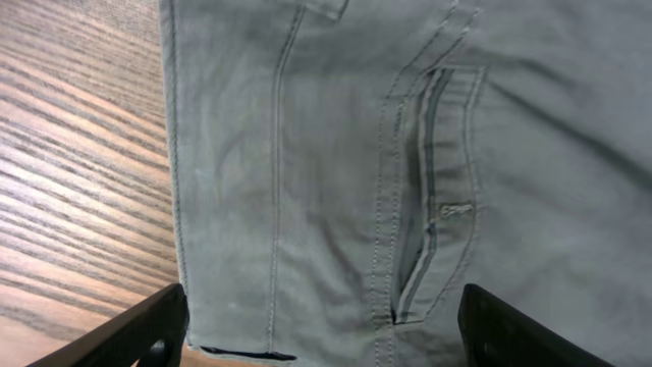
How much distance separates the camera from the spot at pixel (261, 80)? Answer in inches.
Estimated at 5.2 inches.

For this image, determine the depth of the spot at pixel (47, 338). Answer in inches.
It's roughly 6.3 inches from the lens.

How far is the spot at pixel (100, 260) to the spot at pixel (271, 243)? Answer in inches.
Estimated: 3.1 inches.

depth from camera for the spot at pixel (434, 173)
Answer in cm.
Its depth is about 14.8 centimetres.

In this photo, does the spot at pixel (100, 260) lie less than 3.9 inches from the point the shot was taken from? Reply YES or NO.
NO.

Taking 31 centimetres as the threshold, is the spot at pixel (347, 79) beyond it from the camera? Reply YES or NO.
NO.

